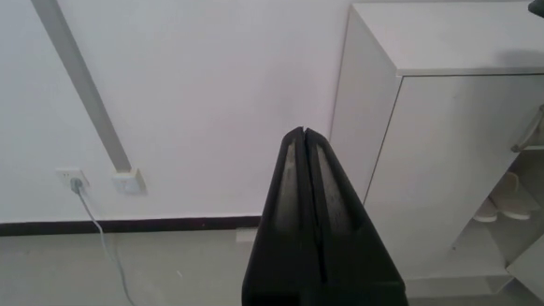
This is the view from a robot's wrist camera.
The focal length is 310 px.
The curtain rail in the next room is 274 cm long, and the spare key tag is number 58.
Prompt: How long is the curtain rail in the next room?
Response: The curtain rail is 274 cm long.

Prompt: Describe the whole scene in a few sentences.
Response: A black gripper points into the view in front of a plain white wall with a dark baseboard. On the left, a grey strip runs down the wall near two white electrical fittings, one with a cable plugged in. On the right stands a white cabinet with an open section holding some light-coloured shoes.

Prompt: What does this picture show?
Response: It shows a black gripper in front of a white wall, with a white cabinet on the right and a plugged-in cable on the left.

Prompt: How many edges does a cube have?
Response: A cube has 12 edges.

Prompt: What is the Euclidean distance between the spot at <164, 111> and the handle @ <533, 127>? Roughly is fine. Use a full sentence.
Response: The Euclidean distance from the spot at <164, 111> to the handle @ <533, 127> measures 70 centimetres.

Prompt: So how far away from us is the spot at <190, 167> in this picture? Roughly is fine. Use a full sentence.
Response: From the viewpoint of this photo, the spot at <190, 167> is 86 centimetres away.

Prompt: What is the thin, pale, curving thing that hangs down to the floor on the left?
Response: It is a power cable.

